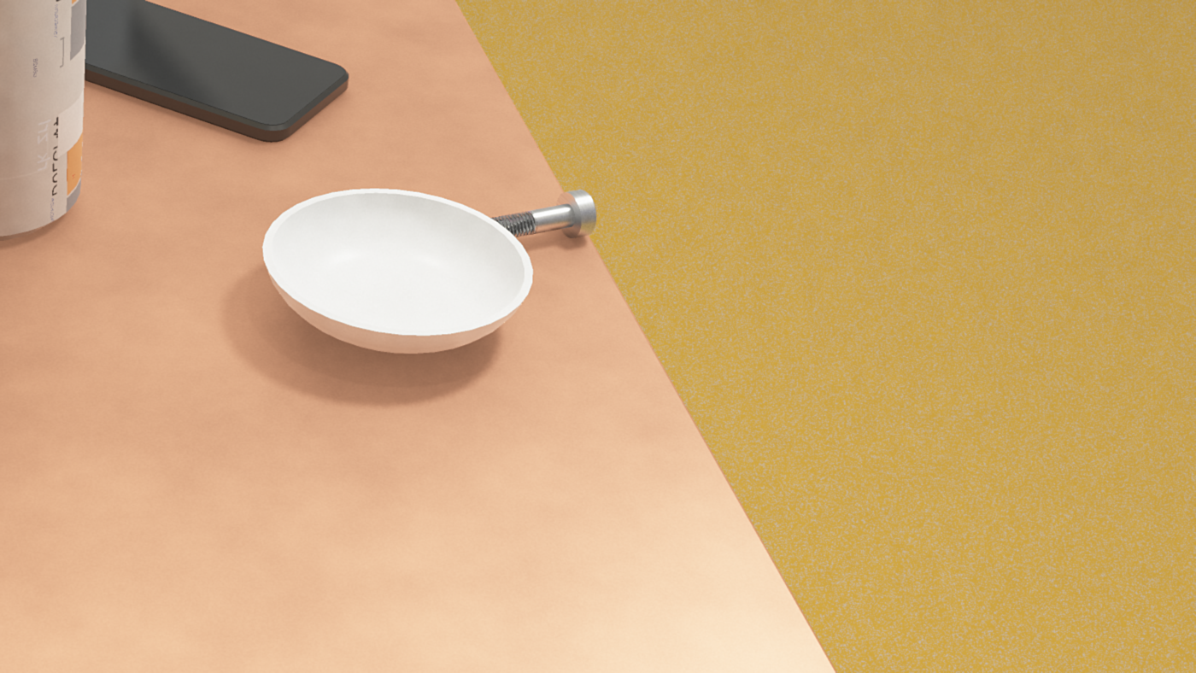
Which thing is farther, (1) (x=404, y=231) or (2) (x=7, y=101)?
(1) (x=404, y=231)

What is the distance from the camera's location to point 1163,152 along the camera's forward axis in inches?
112.16

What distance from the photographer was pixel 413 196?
822 mm

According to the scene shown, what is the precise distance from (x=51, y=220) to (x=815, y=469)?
1.397 meters

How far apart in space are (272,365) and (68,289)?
0.085 metres

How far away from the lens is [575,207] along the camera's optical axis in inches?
33.56

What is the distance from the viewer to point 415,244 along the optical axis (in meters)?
0.822

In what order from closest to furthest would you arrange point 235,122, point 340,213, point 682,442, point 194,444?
1. point 194,444
2. point 682,442
3. point 340,213
4. point 235,122

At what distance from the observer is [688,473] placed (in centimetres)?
74.2

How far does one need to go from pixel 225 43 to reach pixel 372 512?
0.319 m

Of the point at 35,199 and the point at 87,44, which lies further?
the point at 87,44

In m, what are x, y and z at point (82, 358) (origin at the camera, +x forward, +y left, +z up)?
(0.741, 0.181, -0.008)

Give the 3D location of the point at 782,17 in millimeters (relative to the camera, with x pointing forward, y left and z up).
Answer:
(3014, -263, 456)

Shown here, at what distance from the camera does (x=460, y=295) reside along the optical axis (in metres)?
0.805

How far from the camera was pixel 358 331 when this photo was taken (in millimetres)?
744

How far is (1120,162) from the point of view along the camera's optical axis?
110.33 inches

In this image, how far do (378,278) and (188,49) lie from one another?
18.6 cm
